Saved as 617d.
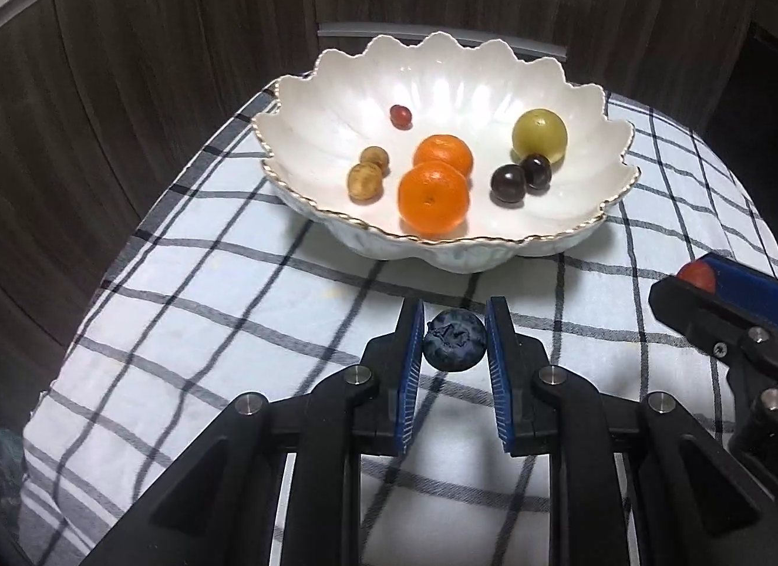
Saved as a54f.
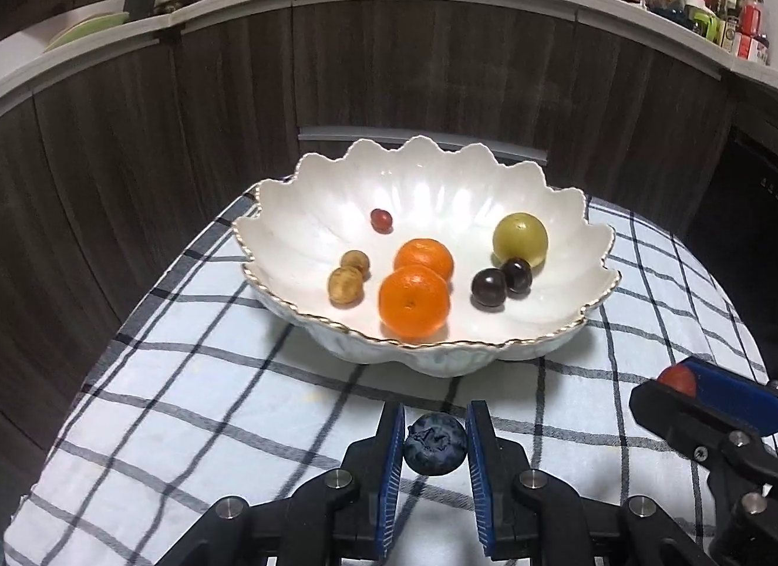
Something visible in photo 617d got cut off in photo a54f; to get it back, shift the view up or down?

Down

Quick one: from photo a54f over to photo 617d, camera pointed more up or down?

Down

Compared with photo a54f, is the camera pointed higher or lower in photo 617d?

Lower

